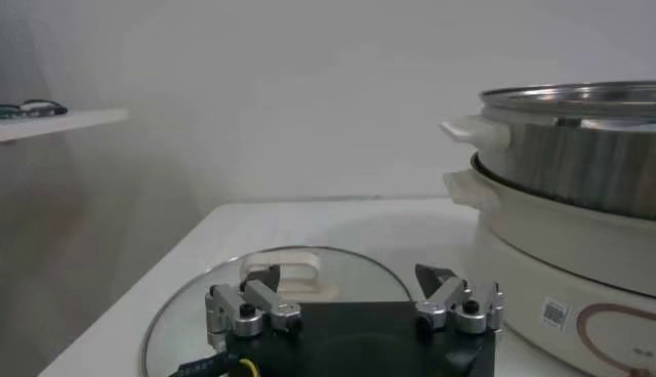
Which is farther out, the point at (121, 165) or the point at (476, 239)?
the point at (121, 165)
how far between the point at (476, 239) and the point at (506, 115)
approximately 5.7 inches
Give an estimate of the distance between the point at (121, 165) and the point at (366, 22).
approximately 22.8 inches
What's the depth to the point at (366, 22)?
approximately 23.4 inches
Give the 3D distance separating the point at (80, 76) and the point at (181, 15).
approximately 9.7 inches
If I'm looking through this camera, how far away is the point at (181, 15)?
approximately 24.0 inches
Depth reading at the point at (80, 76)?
approximately 25.9 inches
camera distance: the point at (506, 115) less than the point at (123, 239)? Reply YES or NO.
YES
